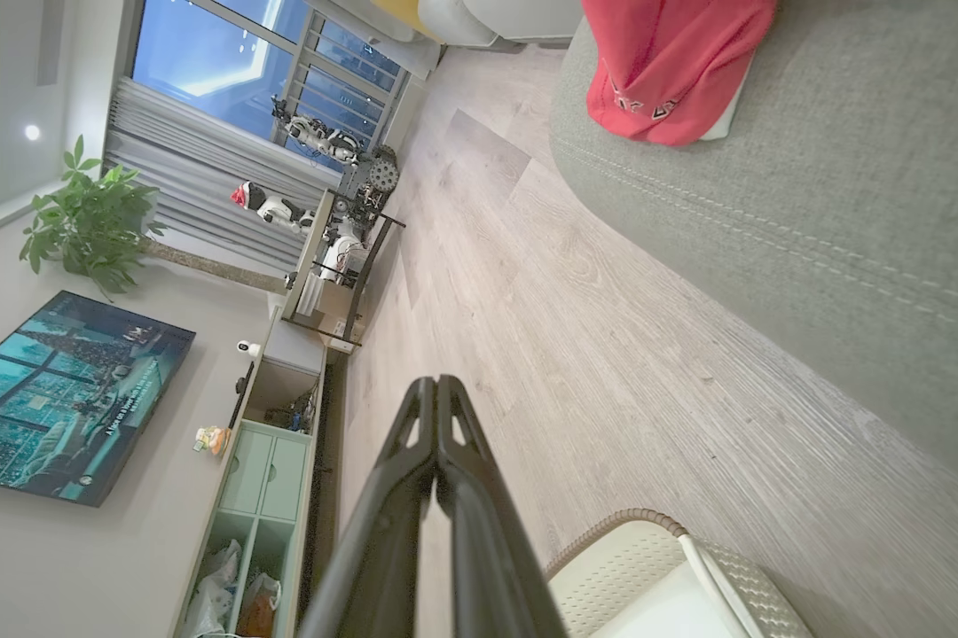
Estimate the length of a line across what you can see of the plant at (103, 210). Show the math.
Physical size ~ 68.1 cm
Opposite edges: (66, 270), (128, 171)
Size in pixels = sqrt((128 - 66)**2 + (270 - 171)**2) = 117 px
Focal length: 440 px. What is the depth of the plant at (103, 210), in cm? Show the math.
Distance from the camera = focal length * physical size / size in pixels = 440 * 68.1 / 117 = 256.1 cm
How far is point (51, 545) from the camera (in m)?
1.507
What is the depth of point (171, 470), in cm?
190.7
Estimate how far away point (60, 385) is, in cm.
192.8
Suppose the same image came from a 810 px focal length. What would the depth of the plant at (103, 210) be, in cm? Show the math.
Distance from the camera = focal length * physical size / size in pixels = 810 * 68.1 / 117 = 471.5 cm
